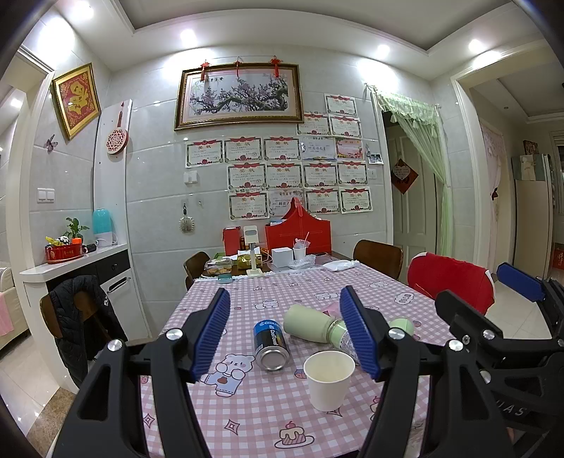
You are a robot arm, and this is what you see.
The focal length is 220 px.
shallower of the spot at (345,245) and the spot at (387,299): The spot at (387,299)
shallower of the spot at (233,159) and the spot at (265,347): The spot at (265,347)
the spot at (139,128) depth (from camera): 1.28 m
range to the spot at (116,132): 1.17 m
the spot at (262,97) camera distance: 1.41 m
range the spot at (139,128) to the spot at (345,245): 1.91 m
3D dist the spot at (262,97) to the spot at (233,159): 0.55 m
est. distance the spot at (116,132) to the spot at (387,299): 1.99 m
